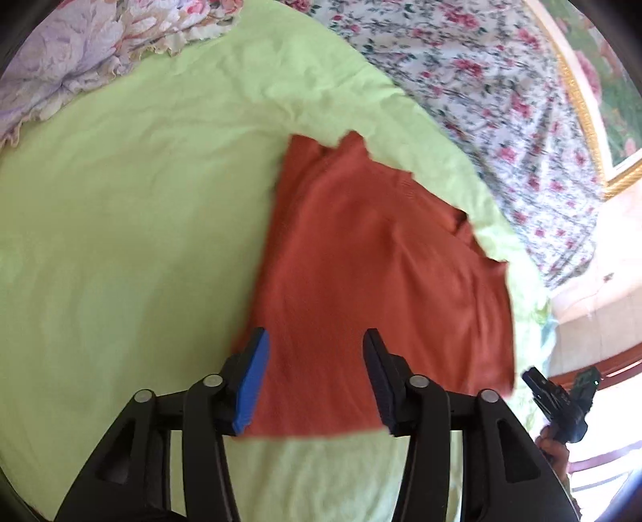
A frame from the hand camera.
How far is the surface at 157,86 away from the surface at 258,251? Answer: 22.3 centimetres
How far does the surface at 289,350 sit from the surface at 313,170? Answer: 16.5 centimetres
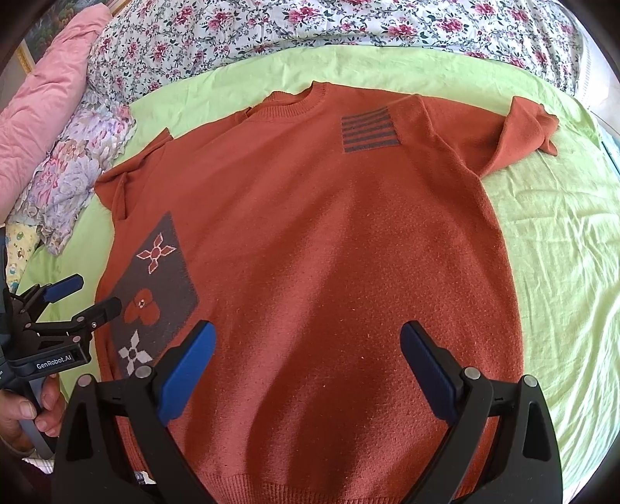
How far is the surface at 261,449 away from the surface at 277,120? Answer: 35.9 centimetres
How far does the surface at 493,351 sit from the surface at 197,266? Answer: 25.0 centimetres
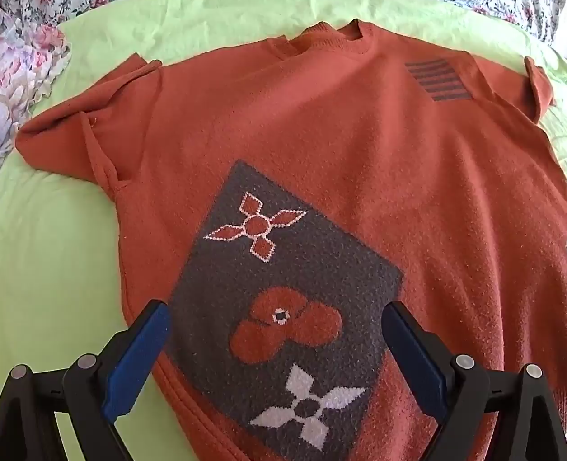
How far is the surface at 481,238 away from the surface at 333,325? Answer: 15.4 centimetres
How far does the surface at 342,175 sit from the surface at 235,448? Answer: 22.2 centimetres
